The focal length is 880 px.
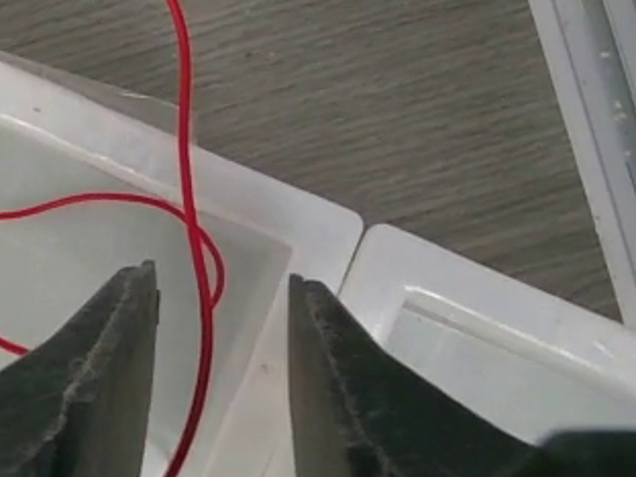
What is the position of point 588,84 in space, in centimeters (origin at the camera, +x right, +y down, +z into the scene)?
(8.8, -5.1, 29.7)

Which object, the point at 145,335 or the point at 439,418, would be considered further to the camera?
the point at 145,335

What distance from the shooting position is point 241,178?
16.1 centimetres

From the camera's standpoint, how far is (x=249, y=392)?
161mm

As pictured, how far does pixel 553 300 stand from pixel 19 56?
6.07 inches

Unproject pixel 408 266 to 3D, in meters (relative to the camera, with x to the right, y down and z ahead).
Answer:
(0.016, 0.005, 0.163)

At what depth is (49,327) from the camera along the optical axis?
231 millimetres

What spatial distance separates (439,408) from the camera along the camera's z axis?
91mm

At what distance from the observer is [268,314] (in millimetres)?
161

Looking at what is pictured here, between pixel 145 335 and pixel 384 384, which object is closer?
pixel 384 384

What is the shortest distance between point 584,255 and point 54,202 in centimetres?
14.5

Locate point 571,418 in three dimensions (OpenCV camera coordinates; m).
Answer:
(0.067, 0.048, 0.245)

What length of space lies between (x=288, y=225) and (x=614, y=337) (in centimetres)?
6.2

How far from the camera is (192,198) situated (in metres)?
0.16

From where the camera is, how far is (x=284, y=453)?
6.34 inches

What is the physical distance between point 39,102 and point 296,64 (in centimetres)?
9.9

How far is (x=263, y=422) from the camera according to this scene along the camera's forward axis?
0.16 m

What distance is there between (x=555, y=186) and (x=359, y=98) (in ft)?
0.19

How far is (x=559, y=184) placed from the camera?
0.25 meters
